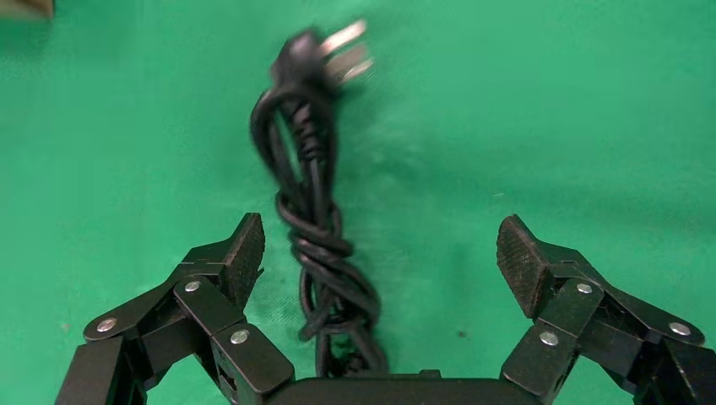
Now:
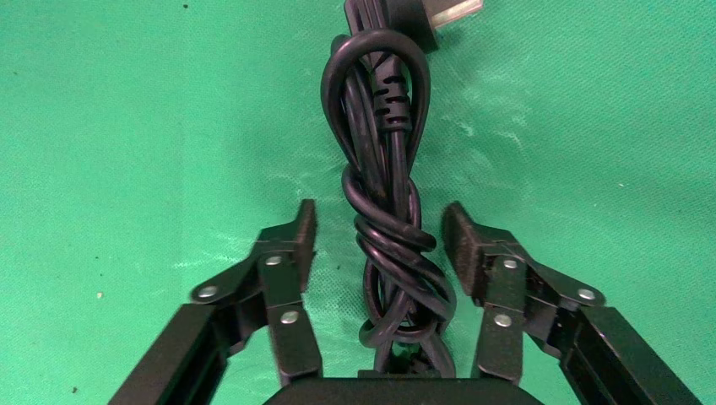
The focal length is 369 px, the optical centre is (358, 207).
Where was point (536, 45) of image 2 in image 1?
[421, 92]
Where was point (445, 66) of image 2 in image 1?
[353, 110]
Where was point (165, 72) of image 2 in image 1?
[131, 125]
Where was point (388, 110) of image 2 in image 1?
[306, 143]
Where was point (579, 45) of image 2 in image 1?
[452, 90]
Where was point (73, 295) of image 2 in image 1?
[39, 328]
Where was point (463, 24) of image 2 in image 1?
[364, 80]
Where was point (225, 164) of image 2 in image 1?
[182, 198]
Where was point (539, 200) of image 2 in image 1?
[439, 211]
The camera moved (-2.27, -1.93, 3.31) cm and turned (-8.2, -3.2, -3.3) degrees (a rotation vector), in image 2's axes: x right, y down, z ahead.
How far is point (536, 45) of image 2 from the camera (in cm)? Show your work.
Same point in image 1: (421, 92)
Lens distortion: small
Corrected for the turn = (421, 92) rotated by (8.2, 3.2, 3.3) degrees = (455, 34)
Shift in x = 455 - 536 = -81 px
Pixels from centre = 455 - 358 = 97 px
Depth = (focal length · move right - pixels from centre · move ahead) / shift = (369 · (-2.27) - 97 · 3.31) / (-81) = (-837.63 - 321.07) / (-81) = -1158.7 / (-81) = 14.3 cm
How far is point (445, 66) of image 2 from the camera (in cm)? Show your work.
Same point in image 1: (353, 110)
Lens distortion: small
Corrected for the turn = (353, 110) rotated by (8.2, 3.2, 3.3) degrees = (381, 51)
Shift in x = 381 - 445 = -64 px
Pixels from centre = 381 - 358 = 23 px
Depth = (focal length · move right - pixels from centre · move ahead) / shift = (369 · (-2.27) - 23 · 3.31) / (-64) = (-837.63 - 76.13) / (-64) = -913.76 / (-64) = 14.3 cm
